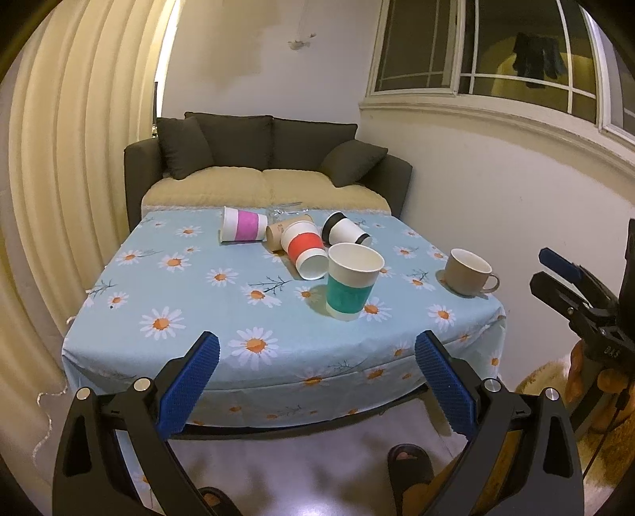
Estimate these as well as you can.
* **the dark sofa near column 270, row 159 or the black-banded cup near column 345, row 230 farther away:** dark sofa
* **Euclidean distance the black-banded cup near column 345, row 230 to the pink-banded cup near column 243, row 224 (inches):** 8.1
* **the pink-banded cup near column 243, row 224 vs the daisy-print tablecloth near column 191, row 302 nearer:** daisy-print tablecloth
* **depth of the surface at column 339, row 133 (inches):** 53.5
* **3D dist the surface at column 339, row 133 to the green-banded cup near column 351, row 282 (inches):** 53.4
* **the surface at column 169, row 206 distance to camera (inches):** 32.7
